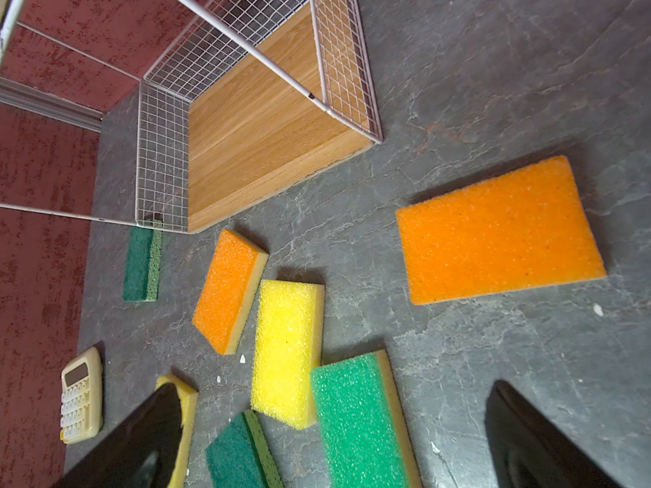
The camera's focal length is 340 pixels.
<question>Can you tell which is nearer the fingertips, the orange-topped sponge at (501,236) or the green sponge at (248,485)?
A: the green sponge B: the orange-topped sponge</question>
<answer>B</answer>
<question>Does reaching the yellow sponge at (291,301) mean moving the hand left or right?
A: right B: left</question>
<answer>B</answer>
<question>How far ahead, along the approach direction, is the yellow sponge at (291,301) from the gripper fingers?
A: 27 cm B: 19 cm</question>
<answer>B</answer>
